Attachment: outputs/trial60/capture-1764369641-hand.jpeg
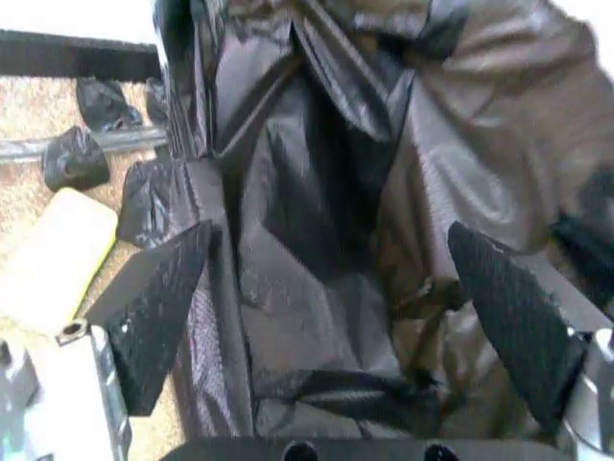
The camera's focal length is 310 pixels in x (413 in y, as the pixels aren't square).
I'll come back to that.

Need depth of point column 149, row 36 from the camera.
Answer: Its depth is about 398 millimetres.
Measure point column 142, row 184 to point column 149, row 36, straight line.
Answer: Just about 146 millimetres.
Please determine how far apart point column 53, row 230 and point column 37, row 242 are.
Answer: Roughly 16 millimetres.
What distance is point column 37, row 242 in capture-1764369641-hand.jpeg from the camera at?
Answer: 324 millimetres or so.
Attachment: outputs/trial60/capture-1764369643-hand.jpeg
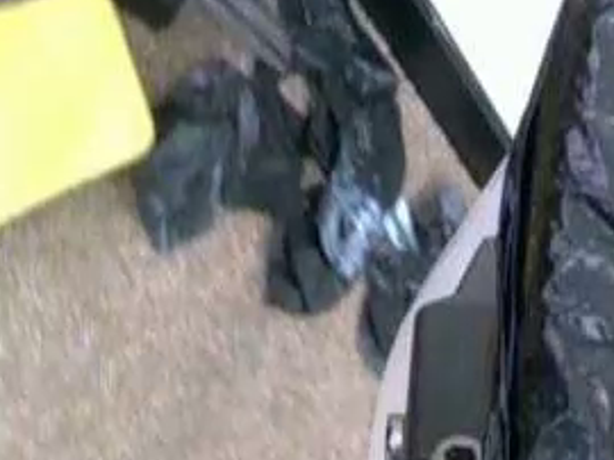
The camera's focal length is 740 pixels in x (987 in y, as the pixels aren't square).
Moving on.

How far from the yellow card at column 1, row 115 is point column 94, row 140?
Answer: Somewhere around 42 millimetres.
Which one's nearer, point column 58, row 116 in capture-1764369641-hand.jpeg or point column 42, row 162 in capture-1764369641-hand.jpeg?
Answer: Closer: point column 42, row 162 in capture-1764369641-hand.jpeg
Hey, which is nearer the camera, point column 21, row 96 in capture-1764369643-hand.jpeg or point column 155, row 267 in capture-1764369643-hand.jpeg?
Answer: Point column 21, row 96 in capture-1764369643-hand.jpeg is in front.
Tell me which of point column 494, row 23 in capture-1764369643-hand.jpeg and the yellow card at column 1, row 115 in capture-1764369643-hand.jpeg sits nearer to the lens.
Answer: The yellow card at column 1, row 115 in capture-1764369643-hand.jpeg is the nearer one.
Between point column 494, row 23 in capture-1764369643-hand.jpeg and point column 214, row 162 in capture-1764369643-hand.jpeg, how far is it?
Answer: Roughly 188 millimetres in a straight line.
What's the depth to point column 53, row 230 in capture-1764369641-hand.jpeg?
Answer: Looks like 332 millimetres.
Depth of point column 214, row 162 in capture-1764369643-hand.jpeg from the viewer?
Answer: It's 447 millimetres away.
